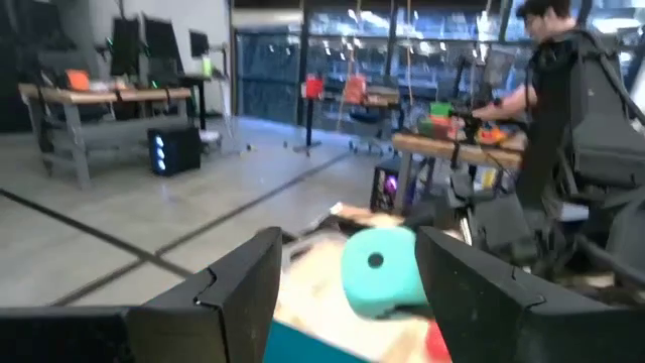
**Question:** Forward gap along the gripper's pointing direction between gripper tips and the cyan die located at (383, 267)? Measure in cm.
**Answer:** The cyan die located at (383, 267): 18.0 cm.

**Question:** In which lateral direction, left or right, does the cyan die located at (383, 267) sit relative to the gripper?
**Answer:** The answer is right.

